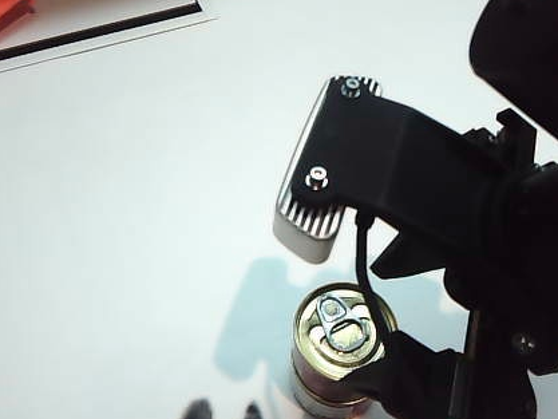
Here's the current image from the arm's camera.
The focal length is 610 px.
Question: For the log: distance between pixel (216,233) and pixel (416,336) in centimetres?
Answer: approximately 15.4 centimetres

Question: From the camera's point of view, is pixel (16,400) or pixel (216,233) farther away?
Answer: pixel (216,233)

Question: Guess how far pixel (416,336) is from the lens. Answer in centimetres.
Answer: approximately 39.4 centimetres

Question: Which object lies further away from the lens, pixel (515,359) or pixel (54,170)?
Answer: pixel (54,170)

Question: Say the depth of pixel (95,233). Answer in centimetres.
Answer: approximately 43.4 centimetres

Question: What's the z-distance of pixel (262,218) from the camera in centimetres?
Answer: approximately 44.3 centimetres

